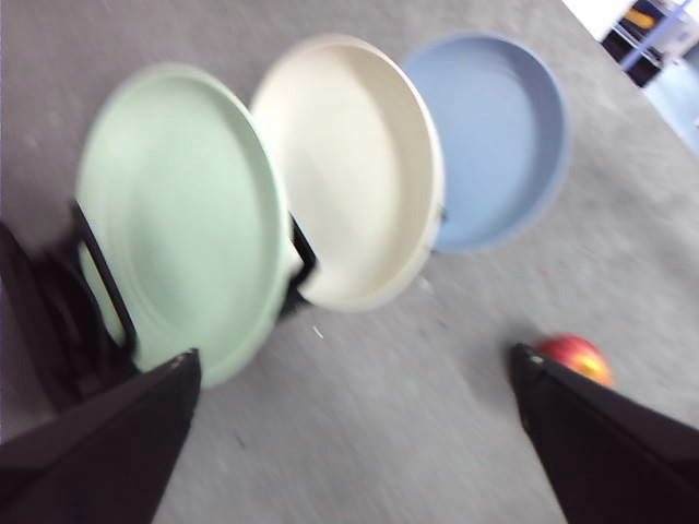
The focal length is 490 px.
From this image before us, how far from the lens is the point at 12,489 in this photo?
0.070 metres

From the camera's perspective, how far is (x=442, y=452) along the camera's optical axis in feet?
1.385

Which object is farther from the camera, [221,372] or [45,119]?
[45,119]

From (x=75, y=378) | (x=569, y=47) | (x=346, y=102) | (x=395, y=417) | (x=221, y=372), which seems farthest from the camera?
(x=569, y=47)

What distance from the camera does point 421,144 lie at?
1.121ft

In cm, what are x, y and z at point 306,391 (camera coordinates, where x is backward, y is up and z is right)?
(-40.8, -10.6, -4.2)

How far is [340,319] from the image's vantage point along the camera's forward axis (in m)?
0.452

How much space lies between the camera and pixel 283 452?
381mm

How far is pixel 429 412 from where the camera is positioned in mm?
436

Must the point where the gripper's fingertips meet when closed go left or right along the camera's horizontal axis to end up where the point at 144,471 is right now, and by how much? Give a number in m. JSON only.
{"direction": "left", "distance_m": 0.044}

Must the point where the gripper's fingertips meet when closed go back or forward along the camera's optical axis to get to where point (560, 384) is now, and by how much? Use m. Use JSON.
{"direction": "back", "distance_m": 0.024}

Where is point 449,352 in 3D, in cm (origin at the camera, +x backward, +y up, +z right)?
(-47.5, -8.6, 8.8)

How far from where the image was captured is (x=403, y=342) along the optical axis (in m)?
0.462

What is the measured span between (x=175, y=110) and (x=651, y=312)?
567 millimetres

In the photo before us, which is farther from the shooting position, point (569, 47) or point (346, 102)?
point (569, 47)

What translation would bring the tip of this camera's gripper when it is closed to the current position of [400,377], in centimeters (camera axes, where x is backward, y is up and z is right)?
(-30.9, -7.6, 3.8)

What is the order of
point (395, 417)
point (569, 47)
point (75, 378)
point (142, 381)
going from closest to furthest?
point (142, 381) → point (75, 378) → point (395, 417) → point (569, 47)

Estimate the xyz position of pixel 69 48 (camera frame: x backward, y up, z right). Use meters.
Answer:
(-0.495, 0.213, -0.287)

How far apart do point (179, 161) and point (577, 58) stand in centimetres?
74.1

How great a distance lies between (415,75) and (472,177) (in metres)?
0.114

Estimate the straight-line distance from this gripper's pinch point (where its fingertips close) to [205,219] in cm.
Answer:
24.4

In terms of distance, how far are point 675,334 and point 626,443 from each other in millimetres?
607

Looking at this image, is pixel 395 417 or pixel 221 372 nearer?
pixel 221 372

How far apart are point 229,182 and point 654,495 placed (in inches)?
11.63

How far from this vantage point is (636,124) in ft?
2.613

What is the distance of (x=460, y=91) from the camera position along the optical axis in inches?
18.80

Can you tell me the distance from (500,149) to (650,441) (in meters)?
0.413
